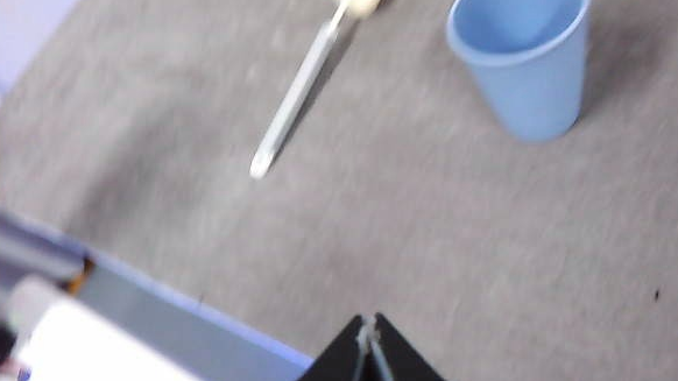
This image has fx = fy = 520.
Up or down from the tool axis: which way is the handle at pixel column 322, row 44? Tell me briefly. Shift up.
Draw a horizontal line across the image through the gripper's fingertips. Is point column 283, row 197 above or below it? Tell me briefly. Point column 283, row 197 appears above the gripper's fingertips in the image.
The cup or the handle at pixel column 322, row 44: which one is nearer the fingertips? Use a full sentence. Between the cup and the handle, my fingertips are closest to the cup.
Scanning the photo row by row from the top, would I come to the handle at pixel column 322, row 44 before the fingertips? Yes.
